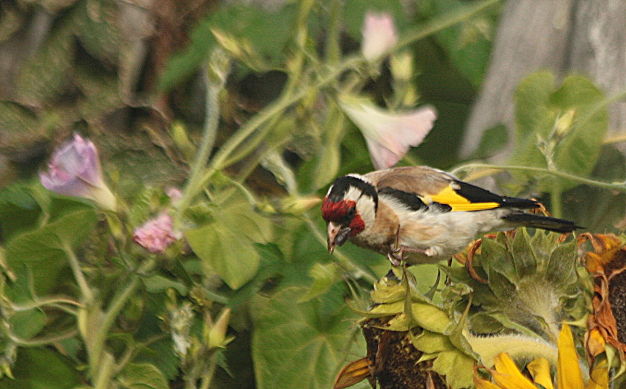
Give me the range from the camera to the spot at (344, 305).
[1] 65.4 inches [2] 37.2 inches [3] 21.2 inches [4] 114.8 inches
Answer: [3] 21.2 inches
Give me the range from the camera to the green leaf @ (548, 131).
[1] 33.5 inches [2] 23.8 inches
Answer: [2] 23.8 inches
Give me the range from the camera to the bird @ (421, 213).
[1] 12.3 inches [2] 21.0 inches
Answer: [2] 21.0 inches
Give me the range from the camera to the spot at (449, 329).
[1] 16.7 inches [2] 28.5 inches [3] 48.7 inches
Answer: [1] 16.7 inches
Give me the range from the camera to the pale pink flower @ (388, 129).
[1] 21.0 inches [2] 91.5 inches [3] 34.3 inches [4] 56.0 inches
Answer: [1] 21.0 inches
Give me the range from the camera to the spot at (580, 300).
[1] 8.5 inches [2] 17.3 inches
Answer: [2] 17.3 inches
